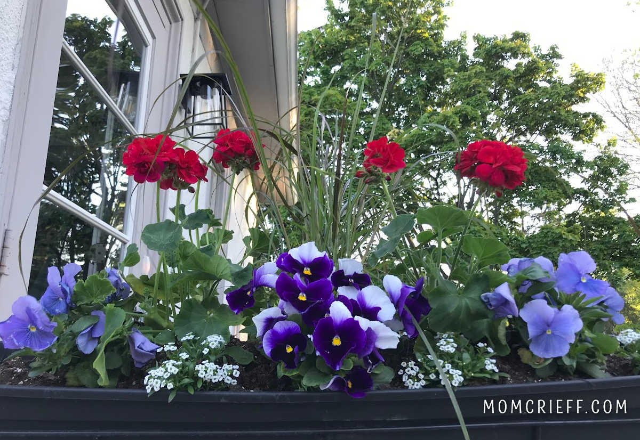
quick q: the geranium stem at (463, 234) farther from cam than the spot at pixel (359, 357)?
Yes.
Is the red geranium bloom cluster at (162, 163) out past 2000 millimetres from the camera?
No.
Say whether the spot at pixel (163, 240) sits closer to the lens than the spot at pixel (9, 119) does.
Yes.
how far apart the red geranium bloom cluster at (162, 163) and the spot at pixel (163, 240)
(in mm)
approx 150 millimetres
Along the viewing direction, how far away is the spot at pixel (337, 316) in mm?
Around 805 millimetres.
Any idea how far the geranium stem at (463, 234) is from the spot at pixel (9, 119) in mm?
I'd say 763 millimetres.
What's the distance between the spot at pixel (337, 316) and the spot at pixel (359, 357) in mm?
I'd say 57 millimetres.
